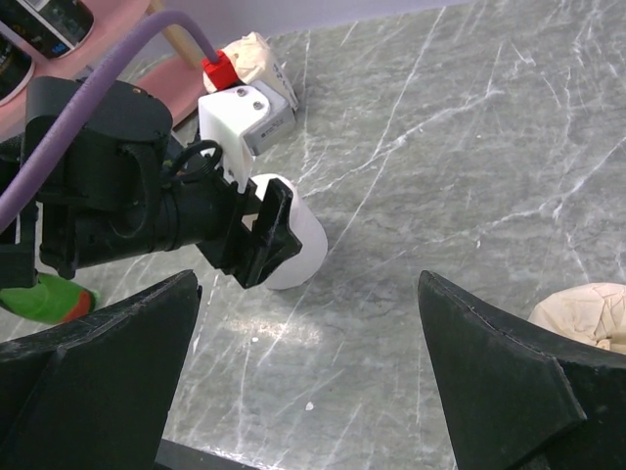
Prompt: Is the surface at <509, 194> less than 10 in out from the lens? True or false?
Response: false

Prompt: If you stretched a string from the surface at <138, 305> straight to the surface at <509, 194>, how long would it be?
Response: 17.7 in

Prompt: Does the gap between the lens and the surface at <114, 405> exceed 8 in? True or false?
Response: false

Prompt: Is the surface at <138, 305> farther from the camera than the surface at <533, 40>? True or false?
Response: false

Prompt: If I'm looking through this camera, how far away is the surface at <240, 309>?
Response: 19.9 in

Prompt: Taking depth into account, what's the distance between the surface at <240, 309> and the surface at <533, 40>?
Response: 21.9 in

